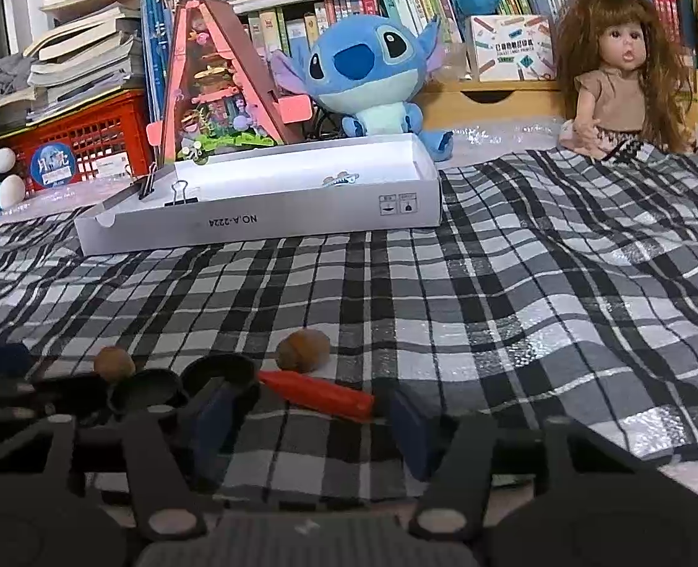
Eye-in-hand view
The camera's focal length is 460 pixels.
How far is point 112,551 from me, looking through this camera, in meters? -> 0.045m
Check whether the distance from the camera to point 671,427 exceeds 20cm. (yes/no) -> no
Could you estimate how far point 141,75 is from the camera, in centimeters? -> 59.6cm
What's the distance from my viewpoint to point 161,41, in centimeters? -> 57.5cm
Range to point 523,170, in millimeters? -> 389mm
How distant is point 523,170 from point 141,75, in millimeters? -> 554mm
